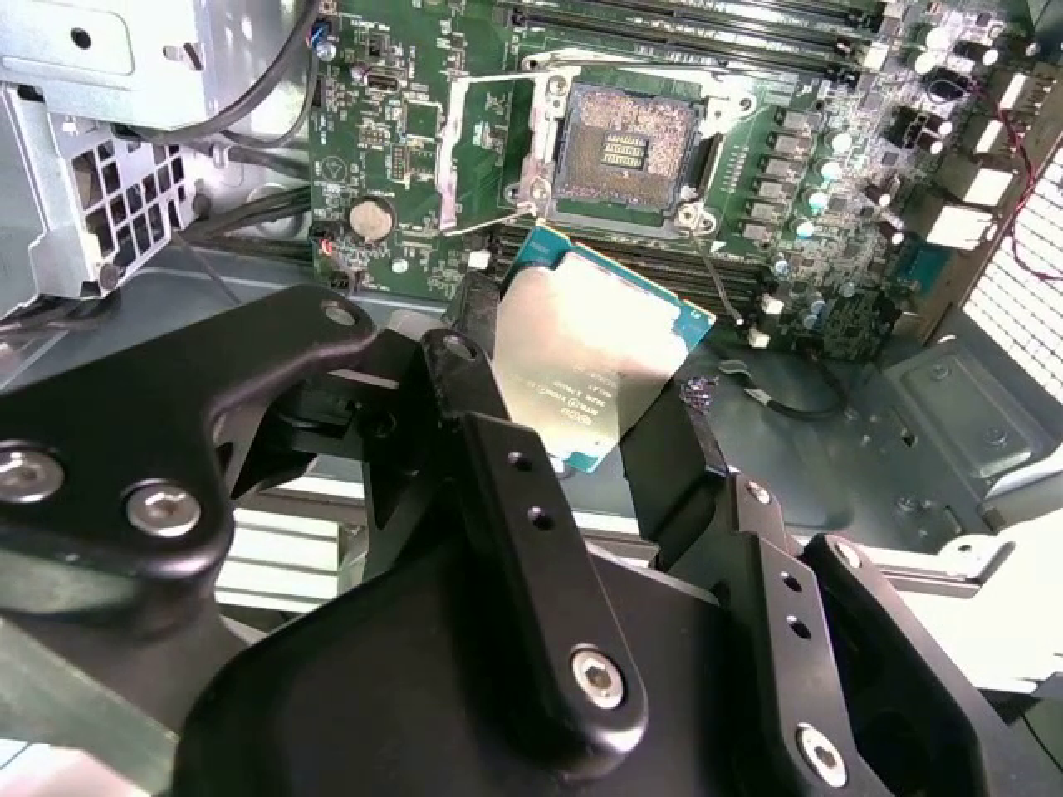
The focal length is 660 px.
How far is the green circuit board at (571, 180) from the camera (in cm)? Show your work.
Actual size ≈ 28.8 cm
Edges: (313, 180), (932, 180)
Apparent size = 932 - 313 = 619 px
Distance = focal length · actual size / apparent size = 660 · 28.8 / 619 = 30.7 cm
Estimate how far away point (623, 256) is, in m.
0.33
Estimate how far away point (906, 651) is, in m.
0.09
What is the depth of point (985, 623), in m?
0.25
